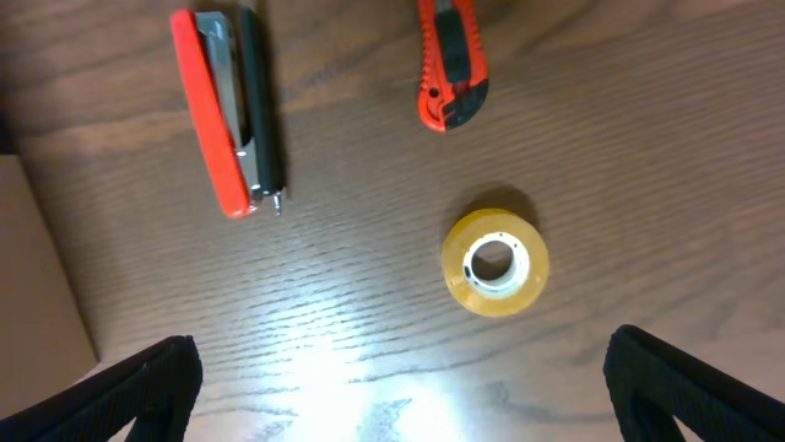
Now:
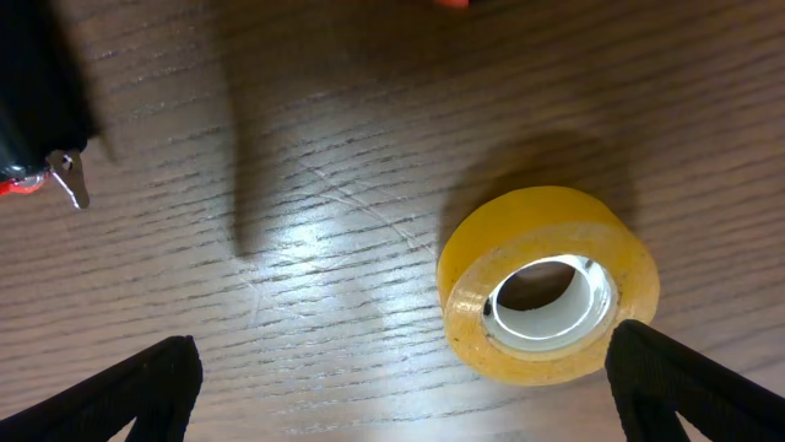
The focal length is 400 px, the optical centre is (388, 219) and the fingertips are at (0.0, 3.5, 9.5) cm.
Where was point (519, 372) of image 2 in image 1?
[487, 307]
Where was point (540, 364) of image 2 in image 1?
[497, 301]
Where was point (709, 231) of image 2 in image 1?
[578, 232]
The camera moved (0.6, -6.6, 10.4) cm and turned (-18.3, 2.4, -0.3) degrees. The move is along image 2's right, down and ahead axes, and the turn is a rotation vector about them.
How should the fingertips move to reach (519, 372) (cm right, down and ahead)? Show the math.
In image 1: (487, 307)
Lens distortion: small
With the camera's turn undone = (487, 307) rotated by (18.3, -2.4, 0.3) degrees = (468, 178)
Disparity in y = 178 - 372 = -194 px
Pixels from centre = 178 - 219 = -41 px
Depth = (focal length × move down - pixels from centre × move ahead) / disparity = (400 × (-6.6) - (-41) × 10.4) / (-194) = (-2640 - (-426.4)) / (-194) = -2213.6 / (-194) = 11.4 cm
Right of the camera = (x - centre x) × depth / focal length = (519 - 388) × 11.4 / 400 = 3.7 cm
Down from the camera = (y - centre y) × depth / focal length = (372 - 219) × 11.4 / 400 = 4.4 cm
From the fingertips = (right, down, depth) - fingertips = (3.7, 4.4, 11.4) - (0.0, 3.5, 9.5) = (3.7, 0.9, 1.9) cm
Between the fingers? maybe
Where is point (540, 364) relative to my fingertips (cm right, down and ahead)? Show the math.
In image 1: (497, 301)
Lens distortion: small
With the camera's turn undone = (497, 301) rotated by (18.3, -2.4, 0.3) degrees = (478, 172)
Disparity in y = 172 - 364 = -192 px
Pixels from centre = 172 - 219 = -47 px
Depth = (focal length × move down - pixels from centre × move ahead) / disparity = (400 × (-6.6) - (-47) × 10.4) / (-192) = (-2640 - (-488.8)) / (-192) = -2151.2 / (-192) = 11.2 cm
Right of the camera = (x - centre x) × depth / focal length = (540 - 388) × 11.2 / 400 = 4.3 cm
Down from the camera = (y - centre y) × depth / focal length = (364 - 219) × 11.2 / 400 = 4.1 cm
From the fingertips = (right, down, depth) - fingertips = (4.3, 4.1, 11.2) - (0.0, 3.5, 9.5) = (4.3, 0.6, 1.7) cm
Between the fingers? maybe
